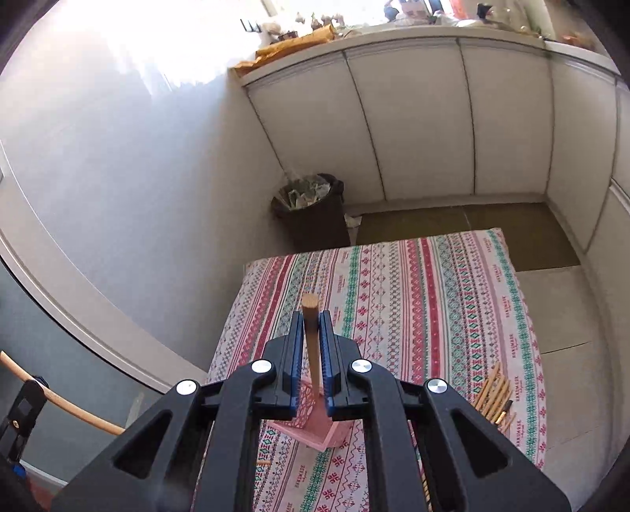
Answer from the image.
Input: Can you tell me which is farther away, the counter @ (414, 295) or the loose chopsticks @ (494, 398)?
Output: The counter
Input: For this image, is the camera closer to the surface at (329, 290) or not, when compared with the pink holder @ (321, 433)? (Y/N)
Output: N
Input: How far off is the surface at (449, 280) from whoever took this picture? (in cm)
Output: Roughly 39.9 cm
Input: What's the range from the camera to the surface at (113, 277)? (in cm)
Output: Roughly 36.9 cm
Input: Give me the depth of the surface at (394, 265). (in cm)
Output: Roughly 46.6 cm
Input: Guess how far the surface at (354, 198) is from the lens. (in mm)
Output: Roughly 1041 mm
